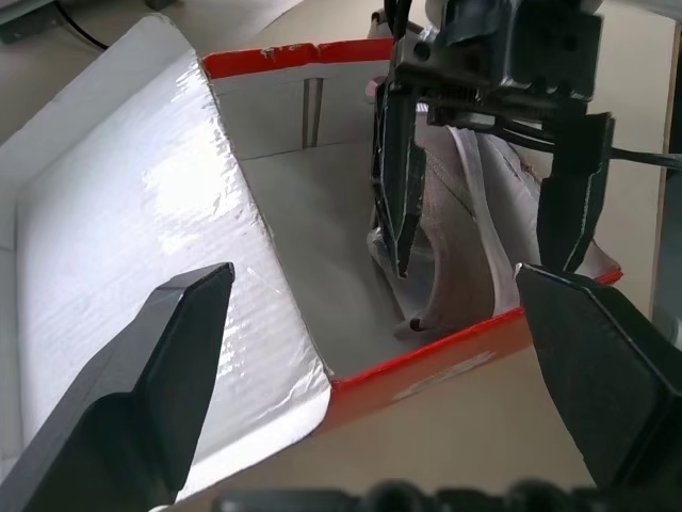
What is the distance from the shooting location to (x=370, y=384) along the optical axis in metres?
0.149

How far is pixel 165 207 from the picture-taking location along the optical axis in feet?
0.614

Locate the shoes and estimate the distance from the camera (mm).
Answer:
(458, 213), 225 mm

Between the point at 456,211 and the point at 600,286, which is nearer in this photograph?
the point at 600,286

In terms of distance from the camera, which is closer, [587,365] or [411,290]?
[587,365]

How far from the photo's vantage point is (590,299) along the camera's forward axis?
7.8 cm

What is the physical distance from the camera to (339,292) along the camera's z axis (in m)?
0.251

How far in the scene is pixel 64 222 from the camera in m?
0.220

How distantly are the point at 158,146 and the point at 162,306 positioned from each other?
0.514ft

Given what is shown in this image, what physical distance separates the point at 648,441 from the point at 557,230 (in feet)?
0.414

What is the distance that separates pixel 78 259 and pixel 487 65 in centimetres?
20.0

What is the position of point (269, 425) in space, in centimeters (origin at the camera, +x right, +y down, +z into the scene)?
(-2.4, 5.4, 13.6)

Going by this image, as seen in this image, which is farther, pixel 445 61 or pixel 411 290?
pixel 411 290

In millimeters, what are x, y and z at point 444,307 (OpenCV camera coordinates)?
(52, 25, 210)

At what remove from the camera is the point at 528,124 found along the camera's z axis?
7.29 inches

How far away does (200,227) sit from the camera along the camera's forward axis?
0.175 meters

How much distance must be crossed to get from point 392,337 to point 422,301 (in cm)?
2.8

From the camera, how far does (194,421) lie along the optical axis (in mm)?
78
